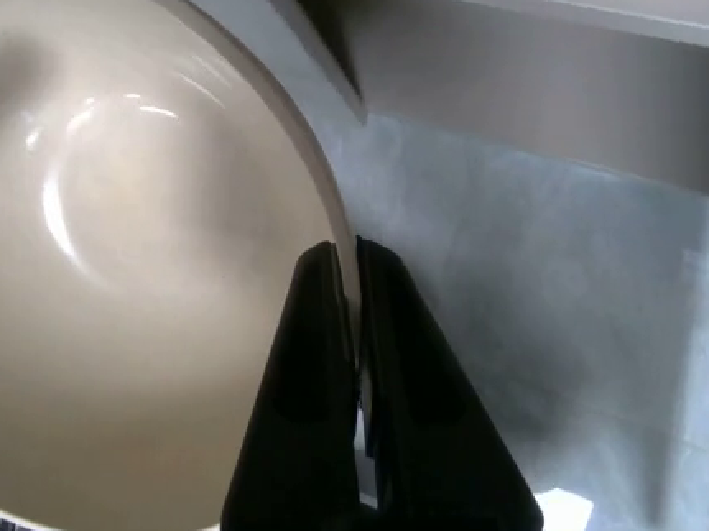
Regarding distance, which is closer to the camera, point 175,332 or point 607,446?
point 175,332

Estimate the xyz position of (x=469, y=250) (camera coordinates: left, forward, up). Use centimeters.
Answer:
(-14.0, 68.2, 1.8)

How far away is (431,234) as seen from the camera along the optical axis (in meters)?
0.699

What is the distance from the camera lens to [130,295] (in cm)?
17.2

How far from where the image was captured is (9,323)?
16.4 centimetres

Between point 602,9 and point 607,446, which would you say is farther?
point 607,446

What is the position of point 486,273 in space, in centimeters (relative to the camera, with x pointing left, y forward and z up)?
(-16.0, 67.9, -1.0)

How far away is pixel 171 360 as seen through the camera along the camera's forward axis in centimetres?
16.9

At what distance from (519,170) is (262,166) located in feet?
1.820

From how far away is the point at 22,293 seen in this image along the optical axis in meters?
0.166

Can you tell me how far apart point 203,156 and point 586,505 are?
0.727m

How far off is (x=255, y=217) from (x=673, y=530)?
2.522ft

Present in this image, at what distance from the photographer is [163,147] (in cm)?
15.4

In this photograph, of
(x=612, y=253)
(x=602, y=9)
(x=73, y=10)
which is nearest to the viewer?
(x=73, y=10)

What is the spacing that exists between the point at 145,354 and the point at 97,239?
4.1 centimetres

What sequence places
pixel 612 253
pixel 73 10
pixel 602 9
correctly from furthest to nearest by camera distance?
pixel 612 253, pixel 602 9, pixel 73 10

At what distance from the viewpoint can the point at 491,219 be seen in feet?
2.190

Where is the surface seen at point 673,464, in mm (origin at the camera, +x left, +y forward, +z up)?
(-389, 689, -245)

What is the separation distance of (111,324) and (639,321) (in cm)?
64.7

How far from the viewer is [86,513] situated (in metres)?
0.145

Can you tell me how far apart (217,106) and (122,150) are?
0.037 metres

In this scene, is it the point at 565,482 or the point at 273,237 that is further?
the point at 565,482

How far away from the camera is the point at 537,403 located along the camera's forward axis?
69.1 cm
